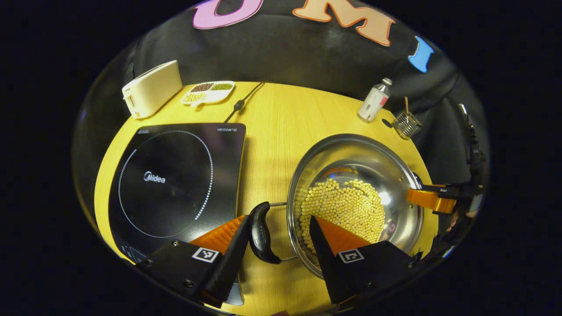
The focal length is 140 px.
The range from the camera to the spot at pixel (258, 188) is 21.9 cm.
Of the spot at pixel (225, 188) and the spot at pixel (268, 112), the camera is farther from the spot at pixel (268, 112).
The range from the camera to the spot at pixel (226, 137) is 21.4 cm.
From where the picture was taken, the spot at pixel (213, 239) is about 8.6 cm away.
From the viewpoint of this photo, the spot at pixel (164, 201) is 13.4 cm away.
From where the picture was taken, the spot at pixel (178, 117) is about 28.7 cm away.
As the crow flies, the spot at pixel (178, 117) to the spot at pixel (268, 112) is 25.0 cm.
